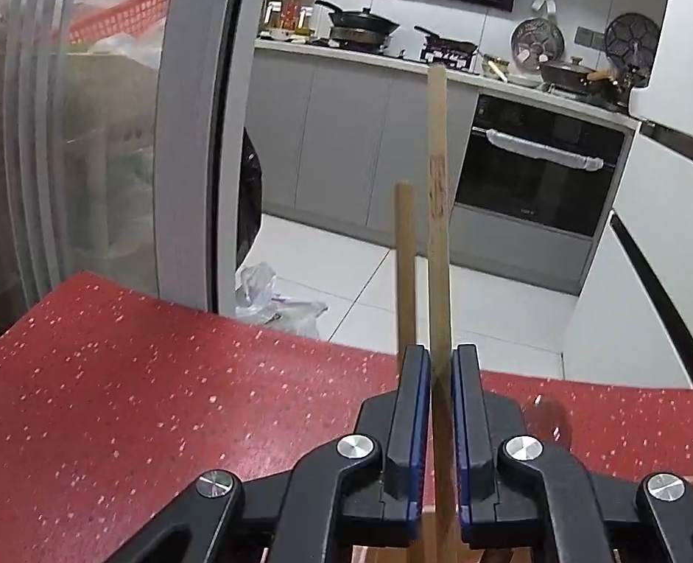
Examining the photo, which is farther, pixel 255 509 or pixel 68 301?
pixel 68 301

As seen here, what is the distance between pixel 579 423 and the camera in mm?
361

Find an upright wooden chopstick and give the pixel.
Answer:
(439, 178)

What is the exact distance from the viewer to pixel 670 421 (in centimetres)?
35.5

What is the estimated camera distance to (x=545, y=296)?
173.5 cm

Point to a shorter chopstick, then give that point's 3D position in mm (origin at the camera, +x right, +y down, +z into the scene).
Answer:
(405, 253), at (18, -9, 140)

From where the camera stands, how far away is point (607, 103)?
59.57 inches

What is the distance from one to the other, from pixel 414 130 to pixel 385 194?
299 mm

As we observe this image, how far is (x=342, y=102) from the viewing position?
1.763m

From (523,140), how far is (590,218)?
0.425 meters

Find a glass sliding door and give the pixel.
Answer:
[70,107]

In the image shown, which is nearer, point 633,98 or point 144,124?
point 144,124

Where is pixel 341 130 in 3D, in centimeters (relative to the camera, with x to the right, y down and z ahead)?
(-3.5, -61.9, 181.7)

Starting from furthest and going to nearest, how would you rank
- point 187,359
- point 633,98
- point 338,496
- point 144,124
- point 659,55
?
point 633,98 → point 659,55 → point 144,124 → point 187,359 → point 338,496

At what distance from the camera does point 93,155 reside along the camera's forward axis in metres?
0.555

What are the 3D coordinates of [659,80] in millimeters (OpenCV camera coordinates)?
(775, -508, 866)

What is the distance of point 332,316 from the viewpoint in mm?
1487

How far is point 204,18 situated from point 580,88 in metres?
1.649

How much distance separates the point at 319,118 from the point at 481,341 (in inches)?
43.91

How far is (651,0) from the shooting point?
1.490 m

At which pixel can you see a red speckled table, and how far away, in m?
[107, 402], 0.326 m
